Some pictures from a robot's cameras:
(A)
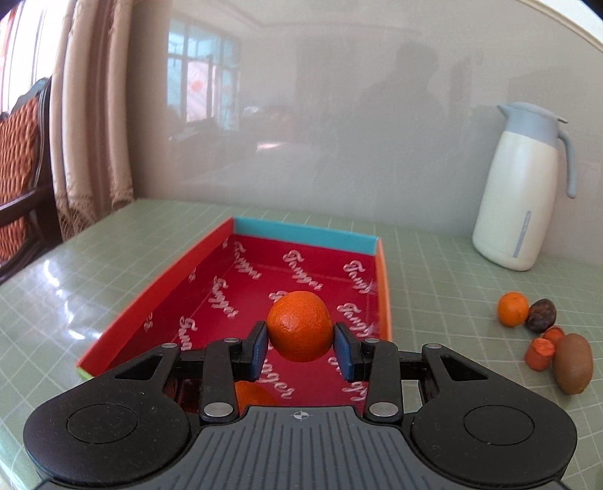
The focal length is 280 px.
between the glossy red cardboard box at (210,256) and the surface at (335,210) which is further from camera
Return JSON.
{"result": "surface at (335,210)"}
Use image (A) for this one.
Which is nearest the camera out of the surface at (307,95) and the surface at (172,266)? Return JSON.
{"result": "surface at (172,266)"}
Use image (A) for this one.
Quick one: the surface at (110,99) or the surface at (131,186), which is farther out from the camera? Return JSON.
{"result": "surface at (131,186)"}
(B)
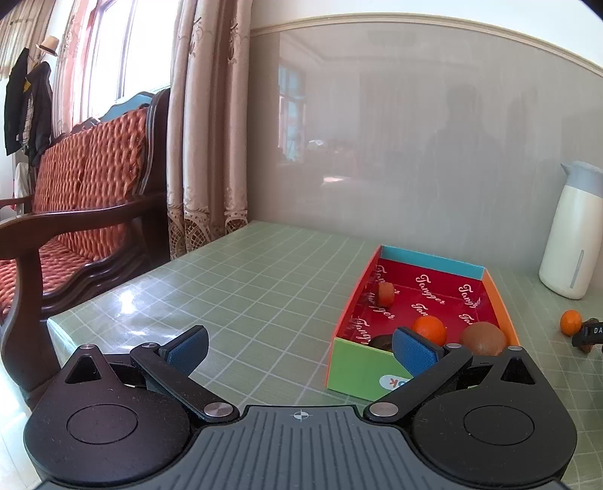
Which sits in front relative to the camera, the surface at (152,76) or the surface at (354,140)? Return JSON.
{"result": "surface at (354,140)"}
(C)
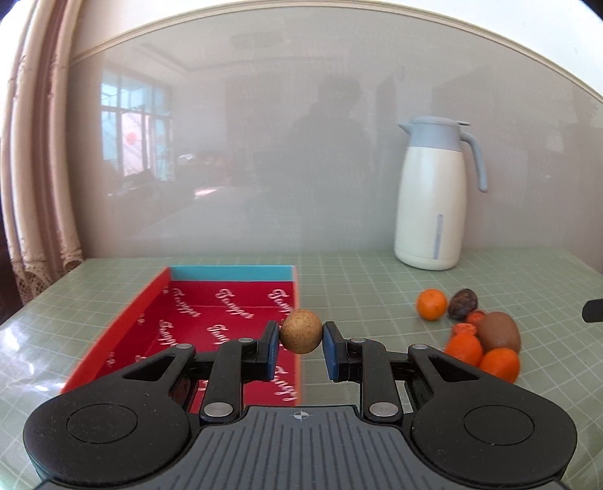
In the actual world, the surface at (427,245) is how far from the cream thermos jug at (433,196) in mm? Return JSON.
{"result_mm": 83}
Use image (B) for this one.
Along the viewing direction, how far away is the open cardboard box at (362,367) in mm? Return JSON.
{"result_mm": 197}
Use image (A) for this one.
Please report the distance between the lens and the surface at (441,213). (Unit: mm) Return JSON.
{"result_mm": 480}
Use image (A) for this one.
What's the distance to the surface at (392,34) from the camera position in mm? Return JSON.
{"result_mm": 355}
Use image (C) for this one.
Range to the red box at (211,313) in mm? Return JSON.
{"result_mm": 342}
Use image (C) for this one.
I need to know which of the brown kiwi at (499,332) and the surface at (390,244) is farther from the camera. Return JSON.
{"result": "surface at (390,244)"}
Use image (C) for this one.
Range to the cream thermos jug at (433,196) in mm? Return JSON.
{"result_mm": 420}
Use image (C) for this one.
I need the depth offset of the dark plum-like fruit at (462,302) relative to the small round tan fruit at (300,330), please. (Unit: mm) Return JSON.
{"result_mm": 178}
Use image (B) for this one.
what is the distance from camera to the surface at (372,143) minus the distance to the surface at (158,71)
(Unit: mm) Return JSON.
{"result_mm": -294}
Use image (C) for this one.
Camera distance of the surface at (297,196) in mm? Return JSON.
{"result_mm": 548}
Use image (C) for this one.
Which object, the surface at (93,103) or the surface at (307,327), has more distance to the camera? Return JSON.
{"result": "surface at (93,103)"}
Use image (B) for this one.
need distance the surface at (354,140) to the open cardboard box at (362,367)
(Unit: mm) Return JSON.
{"result_mm": 536}
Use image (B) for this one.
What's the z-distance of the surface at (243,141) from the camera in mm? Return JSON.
{"result_mm": 644}
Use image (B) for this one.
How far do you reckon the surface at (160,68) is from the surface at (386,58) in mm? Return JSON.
{"result_mm": 929}
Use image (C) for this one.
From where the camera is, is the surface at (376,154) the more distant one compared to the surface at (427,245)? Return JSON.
{"result": true}
